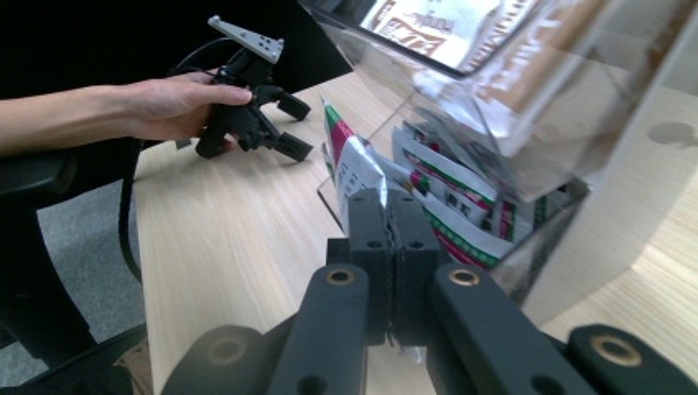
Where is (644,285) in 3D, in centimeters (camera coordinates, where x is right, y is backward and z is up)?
(20.9, -25.0, -6.2)

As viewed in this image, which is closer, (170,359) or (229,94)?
(170,359)

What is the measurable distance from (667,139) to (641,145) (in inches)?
0.87

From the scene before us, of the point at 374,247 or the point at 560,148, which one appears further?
the point at 560,148

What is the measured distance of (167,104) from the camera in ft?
1.179

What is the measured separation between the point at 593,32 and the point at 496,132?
4.0cm

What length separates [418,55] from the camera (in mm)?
141

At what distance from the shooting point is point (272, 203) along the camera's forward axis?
373mm

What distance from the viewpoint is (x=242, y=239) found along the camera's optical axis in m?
0.342

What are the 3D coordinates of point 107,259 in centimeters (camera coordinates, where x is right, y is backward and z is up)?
(-88.6, -130.9, -22.9)

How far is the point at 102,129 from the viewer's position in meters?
0.362

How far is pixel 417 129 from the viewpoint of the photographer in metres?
0.203

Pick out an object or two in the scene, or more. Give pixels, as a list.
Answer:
- sachet (354, 168)

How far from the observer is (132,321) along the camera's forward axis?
110.0 cm

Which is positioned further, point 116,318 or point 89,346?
point 116,318

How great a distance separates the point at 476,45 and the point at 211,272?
28.1 cm

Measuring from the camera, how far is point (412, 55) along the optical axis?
141mm

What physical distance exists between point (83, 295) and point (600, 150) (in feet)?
4.928
